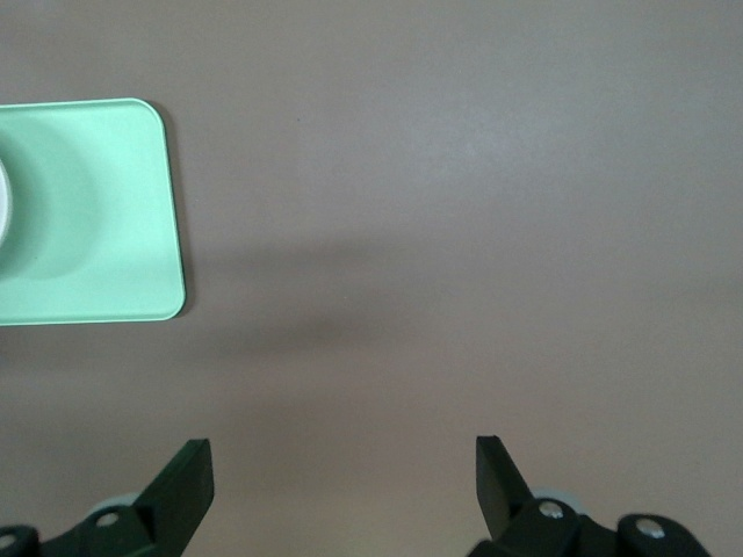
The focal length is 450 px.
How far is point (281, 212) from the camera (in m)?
0.541
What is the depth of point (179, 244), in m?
0.552
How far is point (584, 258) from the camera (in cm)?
53.4
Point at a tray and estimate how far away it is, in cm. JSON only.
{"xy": [91, 254], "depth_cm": 55.8}
